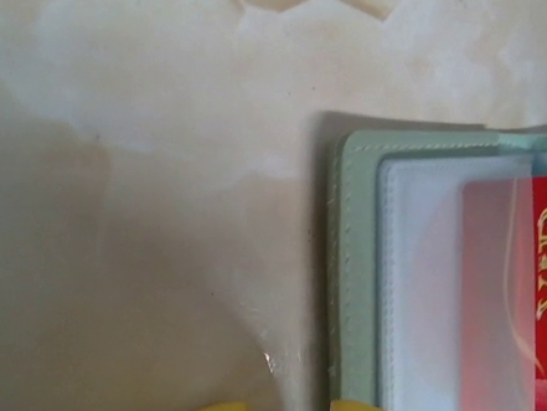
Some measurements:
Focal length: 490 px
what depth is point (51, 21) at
Its depth is about 6.9 cm.
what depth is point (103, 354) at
Its depth is about 7.5 cm.
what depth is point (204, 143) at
Its depth is about 8.3 cm.
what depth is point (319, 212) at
Its depth is about 9.8 cm.
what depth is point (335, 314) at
Its depth is about 9.9 cm.
